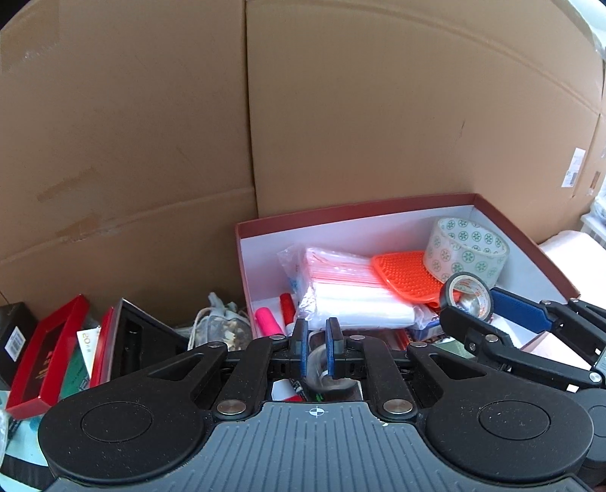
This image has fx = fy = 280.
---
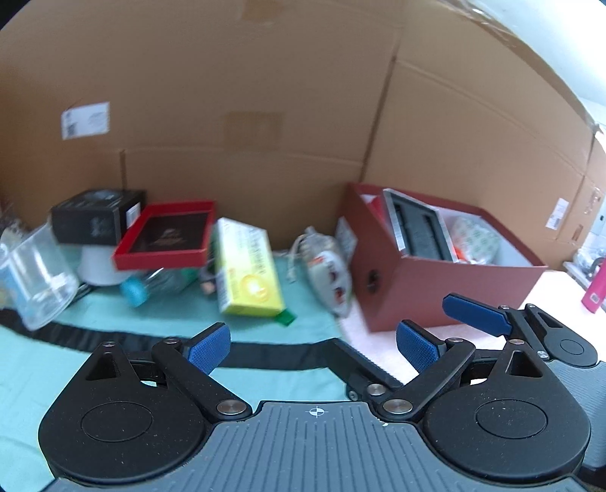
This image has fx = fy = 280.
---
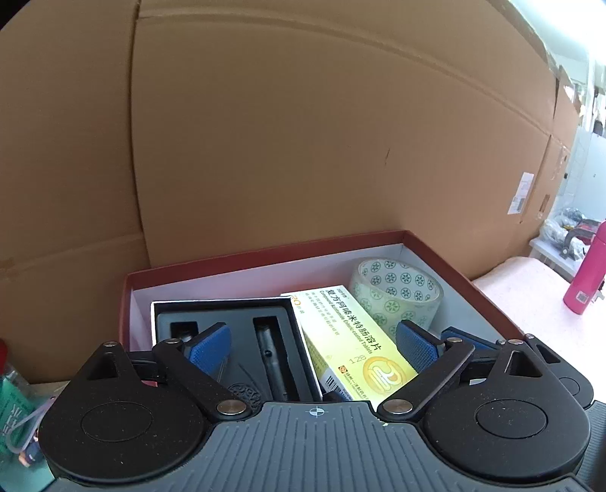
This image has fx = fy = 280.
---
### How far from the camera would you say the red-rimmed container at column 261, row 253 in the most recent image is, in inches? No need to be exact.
~9in

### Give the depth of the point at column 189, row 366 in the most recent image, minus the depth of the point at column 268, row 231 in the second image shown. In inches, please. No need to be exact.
-13in

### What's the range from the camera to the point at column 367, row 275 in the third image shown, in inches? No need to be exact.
~10in

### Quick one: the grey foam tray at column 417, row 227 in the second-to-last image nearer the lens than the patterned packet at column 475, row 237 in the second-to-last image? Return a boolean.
True

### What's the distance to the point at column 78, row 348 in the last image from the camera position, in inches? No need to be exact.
~7in

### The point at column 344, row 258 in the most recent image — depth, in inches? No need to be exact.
~11in

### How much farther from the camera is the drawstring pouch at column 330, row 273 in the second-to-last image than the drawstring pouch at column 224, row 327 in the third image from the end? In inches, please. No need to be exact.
3in

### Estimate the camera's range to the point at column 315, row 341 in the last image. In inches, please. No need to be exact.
~7in

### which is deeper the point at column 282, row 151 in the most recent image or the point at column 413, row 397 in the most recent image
The point at column 282, row 151 in the most recent image

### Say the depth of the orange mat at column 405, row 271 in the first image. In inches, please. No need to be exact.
~11in

